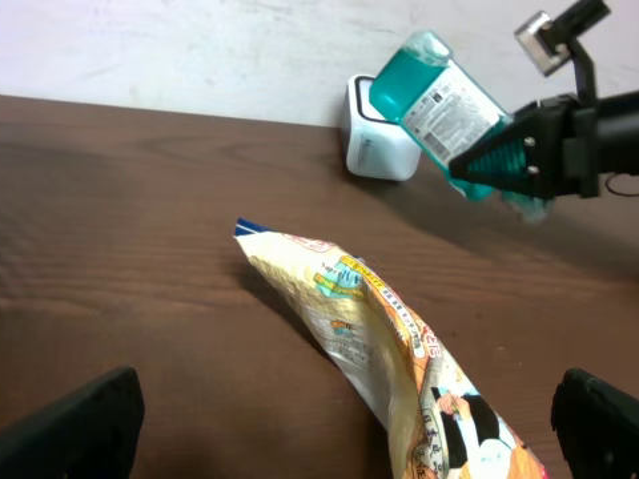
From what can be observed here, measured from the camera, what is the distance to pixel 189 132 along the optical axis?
20.73 inches

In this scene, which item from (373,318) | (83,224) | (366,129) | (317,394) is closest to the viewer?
(373,318)

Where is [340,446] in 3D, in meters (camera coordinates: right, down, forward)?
(0.012, 0.119, 0.247)

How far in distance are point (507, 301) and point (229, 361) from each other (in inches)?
9.79

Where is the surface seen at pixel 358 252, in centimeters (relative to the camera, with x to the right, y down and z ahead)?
(3.7, 1.2, 39.8)

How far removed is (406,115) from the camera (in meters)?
0.35

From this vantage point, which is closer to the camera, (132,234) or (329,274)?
(329,274)

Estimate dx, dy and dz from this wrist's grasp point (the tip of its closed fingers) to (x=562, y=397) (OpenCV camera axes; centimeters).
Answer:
(4.7, 0.0, -0.7)

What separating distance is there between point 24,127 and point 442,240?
0.45m

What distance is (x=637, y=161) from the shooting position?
0.29 m

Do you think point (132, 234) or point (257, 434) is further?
point (132, 234)

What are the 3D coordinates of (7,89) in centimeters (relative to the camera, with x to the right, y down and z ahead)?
(-36.0, -17.3, 51.7)

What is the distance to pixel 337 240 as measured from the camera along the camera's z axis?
1.339ft

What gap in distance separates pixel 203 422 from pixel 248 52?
444 mm

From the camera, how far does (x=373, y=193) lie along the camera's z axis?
1.612ft

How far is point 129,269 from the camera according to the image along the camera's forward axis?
33.1 cm

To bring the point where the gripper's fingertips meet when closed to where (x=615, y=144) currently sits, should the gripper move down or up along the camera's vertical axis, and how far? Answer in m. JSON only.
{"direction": "up", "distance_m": 0.101}

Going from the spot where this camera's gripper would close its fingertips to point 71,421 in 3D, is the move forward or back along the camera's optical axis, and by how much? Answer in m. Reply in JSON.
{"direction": "back", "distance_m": 0.019}

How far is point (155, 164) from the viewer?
0.46 m

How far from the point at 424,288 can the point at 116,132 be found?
37.6cm

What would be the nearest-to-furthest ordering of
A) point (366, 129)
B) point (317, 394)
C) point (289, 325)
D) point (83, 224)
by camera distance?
point (317, 394), point (289, 325), point (83, 224), point (366, 129)

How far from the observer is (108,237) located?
354 mm

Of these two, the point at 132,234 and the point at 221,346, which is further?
the point at 132,234

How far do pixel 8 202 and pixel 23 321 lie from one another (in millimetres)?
138

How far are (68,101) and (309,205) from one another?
329 millimetres

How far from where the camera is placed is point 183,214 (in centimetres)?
39.5

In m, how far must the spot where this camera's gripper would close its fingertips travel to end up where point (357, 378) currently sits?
0.19
